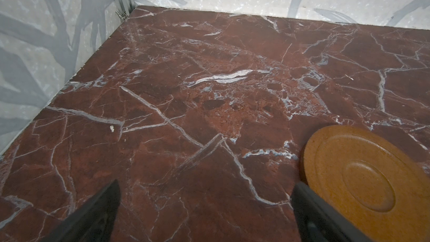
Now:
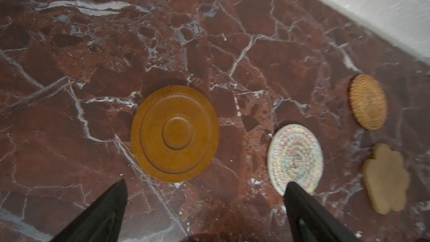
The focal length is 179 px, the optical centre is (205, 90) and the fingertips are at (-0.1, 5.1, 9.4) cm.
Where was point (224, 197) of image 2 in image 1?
out of view
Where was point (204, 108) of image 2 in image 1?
[384, 148]
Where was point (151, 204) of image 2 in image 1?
out of view
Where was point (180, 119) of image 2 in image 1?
[359, 165]
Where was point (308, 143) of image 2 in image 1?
out of view
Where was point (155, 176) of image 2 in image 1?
out of view
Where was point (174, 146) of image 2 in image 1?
[373, 206]
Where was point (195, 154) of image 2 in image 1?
[417, 218]
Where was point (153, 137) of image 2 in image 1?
[339, 193]
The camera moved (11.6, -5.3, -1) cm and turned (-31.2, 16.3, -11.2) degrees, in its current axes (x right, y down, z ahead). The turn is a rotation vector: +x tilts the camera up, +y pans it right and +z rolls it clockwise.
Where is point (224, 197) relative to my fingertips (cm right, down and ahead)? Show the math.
In image 1: out of view, so can't triangulate
Depth ≈ 23.8 cm
Right of the camera ≈ 2.6 cm
Down from the camera ≈ 13.3 cm
From the fingertips = (right, down, depth) - fingertips = (2.6, 13.3, 23.8) - (-0.1, 5.1, 9.4) = (2.7, 8.2, 14.4) cm
Is that point where the fingertips would close? no
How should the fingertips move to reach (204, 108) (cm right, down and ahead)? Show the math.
In image 1: (384, 148)
Lens distortion: small
Without the rotation = (384, 148) rotated by (31.2, -16.3, 11.2) degrees = (295, 68)
Shift in x = 295 - 204 = 91 px
Pixels from centre = 295 - 205 = 90 px
Depth = (focal length * move right - pixels from centre * move ahead) / shift = (179 * 11.6 - 90 * (-1)) / 91 = (2076.4 - (-90)) / 91 = 2166.4 / 91 = 23.8 cm
Right of the camera ≈ -0.1 cm
Down from the camera ≈ 2.2 cm
From the fingertips = (right, down, depth) - fingertips = (-0.1, 2.2, 23.8) - (-0.1, 5.1, 9.4) = (0.0, -2.9, 14.4) cm
Is that point where the fingertips would close? no
